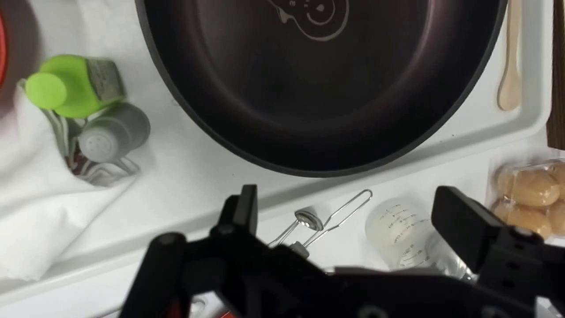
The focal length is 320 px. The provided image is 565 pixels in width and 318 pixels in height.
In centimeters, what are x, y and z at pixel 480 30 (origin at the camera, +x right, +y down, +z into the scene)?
(18.6, -12.2, 30.6)

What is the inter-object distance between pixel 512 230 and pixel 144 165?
30.3cm

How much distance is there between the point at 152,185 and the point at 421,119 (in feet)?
0.913

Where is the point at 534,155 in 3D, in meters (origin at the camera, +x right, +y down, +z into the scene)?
(0.318, -0.006, 0.409)

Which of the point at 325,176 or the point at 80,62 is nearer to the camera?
the point at 80,62

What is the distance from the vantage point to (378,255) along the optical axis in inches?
16.19

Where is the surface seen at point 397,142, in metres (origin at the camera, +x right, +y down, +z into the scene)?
(0.111, -0.017, 0.314)

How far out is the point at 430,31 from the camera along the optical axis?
33.3 centimetres

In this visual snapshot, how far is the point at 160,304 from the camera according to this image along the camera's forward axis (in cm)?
8.0

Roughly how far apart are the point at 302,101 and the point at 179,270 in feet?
0.851

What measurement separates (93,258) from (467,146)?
42.5cm

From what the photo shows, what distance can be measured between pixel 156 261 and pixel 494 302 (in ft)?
0.290

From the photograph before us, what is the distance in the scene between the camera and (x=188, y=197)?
1.115ft

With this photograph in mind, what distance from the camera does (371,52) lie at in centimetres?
33.0

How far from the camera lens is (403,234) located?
0.374 m

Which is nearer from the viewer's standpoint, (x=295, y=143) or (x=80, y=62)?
(x=80, y=62)

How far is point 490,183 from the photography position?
1.345 ft

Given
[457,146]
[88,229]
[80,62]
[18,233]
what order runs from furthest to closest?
[457,146] > [88,229] > [18,233] > [80,62]

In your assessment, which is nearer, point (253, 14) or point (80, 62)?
point (80, 62)

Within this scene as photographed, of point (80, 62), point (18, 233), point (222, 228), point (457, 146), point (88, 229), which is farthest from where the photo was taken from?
point (457, 146)

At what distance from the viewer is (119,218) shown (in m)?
0.334

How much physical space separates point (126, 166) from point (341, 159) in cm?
21.0

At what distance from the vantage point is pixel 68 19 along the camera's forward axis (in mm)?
279
